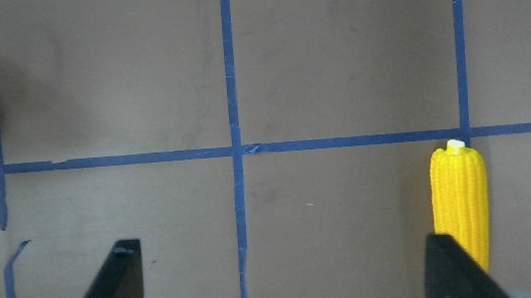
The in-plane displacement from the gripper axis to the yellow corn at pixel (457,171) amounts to 18.5 centimeters to the right and 5.8 centimeters down.
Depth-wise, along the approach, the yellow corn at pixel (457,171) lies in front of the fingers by 27.7 centimeters.
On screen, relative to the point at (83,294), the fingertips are higher.
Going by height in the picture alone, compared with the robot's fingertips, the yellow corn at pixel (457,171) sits higher.
